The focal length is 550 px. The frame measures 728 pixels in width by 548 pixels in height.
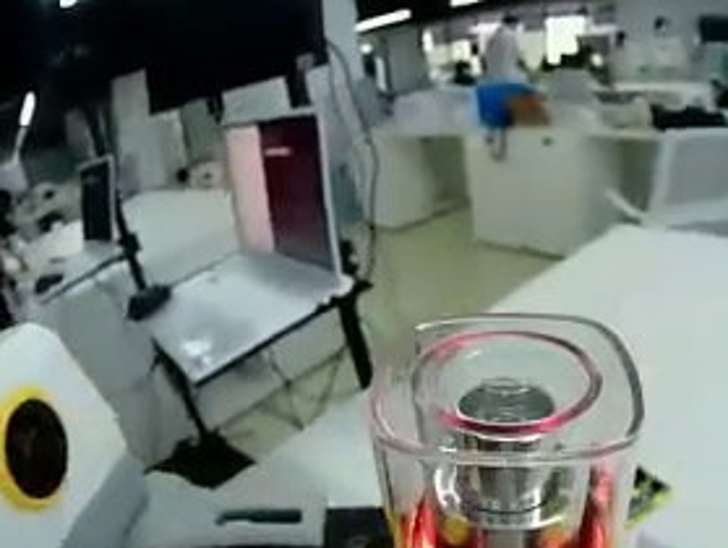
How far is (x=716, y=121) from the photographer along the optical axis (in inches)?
78.43

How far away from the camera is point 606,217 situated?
105.56 inches

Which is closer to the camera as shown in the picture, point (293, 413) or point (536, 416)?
point (536, 416)

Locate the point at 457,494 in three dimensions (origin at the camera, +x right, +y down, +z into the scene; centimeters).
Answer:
(1.2, 3.0, 7.0)

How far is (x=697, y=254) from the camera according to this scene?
930 millimetres

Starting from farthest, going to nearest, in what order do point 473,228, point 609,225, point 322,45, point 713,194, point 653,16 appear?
point 653,16
point 473,228
point 609,225
point 713,194
point 322,45

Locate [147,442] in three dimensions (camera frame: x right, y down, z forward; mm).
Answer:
(-820, 577, 1849)

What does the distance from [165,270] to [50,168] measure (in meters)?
4.19

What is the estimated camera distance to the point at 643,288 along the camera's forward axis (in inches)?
33.53

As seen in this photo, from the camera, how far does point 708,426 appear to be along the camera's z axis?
50.3cm

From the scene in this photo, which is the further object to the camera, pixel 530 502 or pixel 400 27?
pixel 400 27

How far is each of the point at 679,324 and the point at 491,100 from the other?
2579 mm

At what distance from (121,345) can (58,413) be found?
1.80 m

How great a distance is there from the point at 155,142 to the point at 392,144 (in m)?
2.68

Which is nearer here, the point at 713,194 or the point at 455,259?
the point at 713,194

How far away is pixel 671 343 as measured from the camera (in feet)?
2.22

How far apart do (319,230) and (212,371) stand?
242 mm

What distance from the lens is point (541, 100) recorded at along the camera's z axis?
2.90 metres

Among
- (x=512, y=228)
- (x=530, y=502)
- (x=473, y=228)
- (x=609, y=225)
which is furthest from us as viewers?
(x=473, y=228)

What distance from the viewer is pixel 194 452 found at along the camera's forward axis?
1848 mm

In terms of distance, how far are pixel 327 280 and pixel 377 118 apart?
3523 millimetres

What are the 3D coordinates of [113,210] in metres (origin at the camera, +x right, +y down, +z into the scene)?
(-0.669, -0.173, 1.345)

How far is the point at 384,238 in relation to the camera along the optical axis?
3913 millimetres
